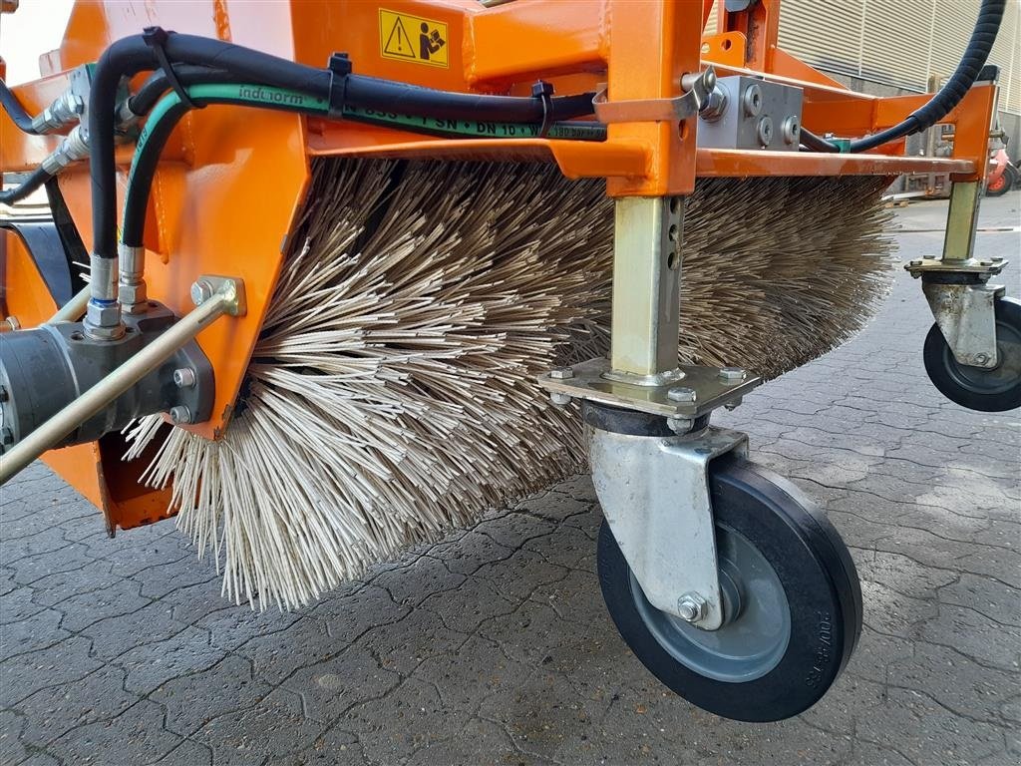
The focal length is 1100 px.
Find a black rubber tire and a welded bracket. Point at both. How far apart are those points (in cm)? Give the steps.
Black rubber tire: at (800, 579), depth ≈ 81.1 cm
Welded bracket: at (665, 515), depth ≈ 84.9 cm
Difference across the image ≈ 10.4 cm
Depth difference = 84.9 - 81.1 = 3.8 cm
Straight-line distance = sqrt(difference across the image^2 + depth difference^2) = sqrt(10.4^2 + 3.8^2) = 11.1 cm
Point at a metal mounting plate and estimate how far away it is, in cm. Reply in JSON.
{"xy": [651, 394], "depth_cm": 83.0}
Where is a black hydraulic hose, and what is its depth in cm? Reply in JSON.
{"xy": [281, 79], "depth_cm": 79.2}
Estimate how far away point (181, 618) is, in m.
1.414
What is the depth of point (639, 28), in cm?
80.9
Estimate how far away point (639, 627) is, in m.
0.927
